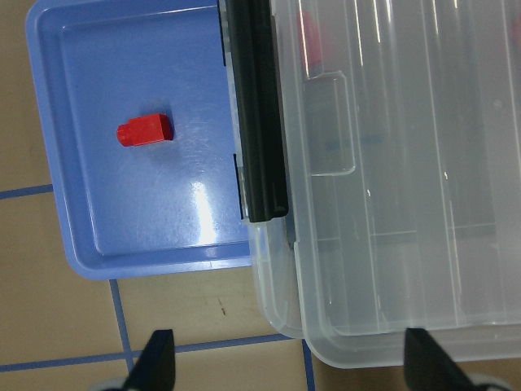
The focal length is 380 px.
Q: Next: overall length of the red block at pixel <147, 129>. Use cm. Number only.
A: 6
